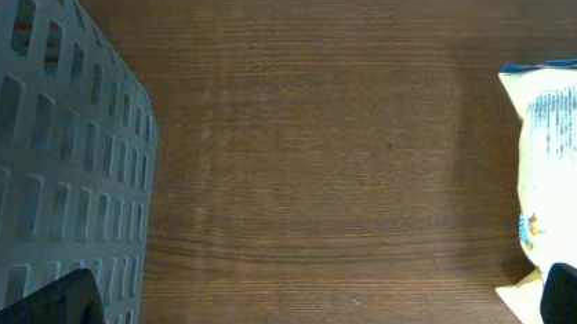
Prompt: Along the approach vector, what's the offset from the TCP to the grey basket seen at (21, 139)?
Response: around 3.3 inches

Prompt: Which direction and how far sideways to align the fingertips with the grey basket?
Response: left: 4.6 inches

